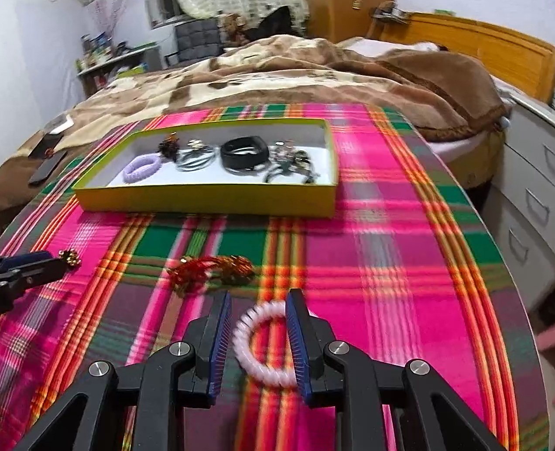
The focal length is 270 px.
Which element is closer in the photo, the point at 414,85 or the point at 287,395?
the point at 287,395

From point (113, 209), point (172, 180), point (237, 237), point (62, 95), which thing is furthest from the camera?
point (62, 95)

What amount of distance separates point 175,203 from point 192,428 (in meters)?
0.186

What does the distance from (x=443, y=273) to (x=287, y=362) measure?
131 millimetres

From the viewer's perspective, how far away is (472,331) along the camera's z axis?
134 millimetres

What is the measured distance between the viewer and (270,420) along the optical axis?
11.1cm

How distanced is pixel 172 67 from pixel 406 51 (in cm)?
194.4

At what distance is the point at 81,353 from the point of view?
13.2 cm

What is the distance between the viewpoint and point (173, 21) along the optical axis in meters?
1.936

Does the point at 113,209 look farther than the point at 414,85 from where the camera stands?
No

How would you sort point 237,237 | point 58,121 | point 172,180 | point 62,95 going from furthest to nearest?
point 62,95 → point 58,121 → point 172,180 → point 237,237

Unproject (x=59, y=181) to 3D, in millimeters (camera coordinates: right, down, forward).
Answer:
(-348, -74, 324)

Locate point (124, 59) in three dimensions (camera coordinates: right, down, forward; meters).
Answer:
(-1.384, -1.564, 1.836)

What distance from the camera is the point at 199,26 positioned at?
1934mm

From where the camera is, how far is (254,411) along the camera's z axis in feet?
0.376

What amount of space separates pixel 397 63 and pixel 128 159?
3.166 ft

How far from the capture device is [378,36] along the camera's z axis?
156.4cm

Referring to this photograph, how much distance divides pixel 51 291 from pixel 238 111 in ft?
1.326

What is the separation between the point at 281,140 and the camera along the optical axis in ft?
1.081

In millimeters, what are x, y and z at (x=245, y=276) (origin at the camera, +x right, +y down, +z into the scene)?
(-22, 35, 184)

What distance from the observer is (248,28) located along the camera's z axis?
201.7 cm

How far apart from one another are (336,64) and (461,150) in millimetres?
733

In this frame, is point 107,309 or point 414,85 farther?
point 414,85
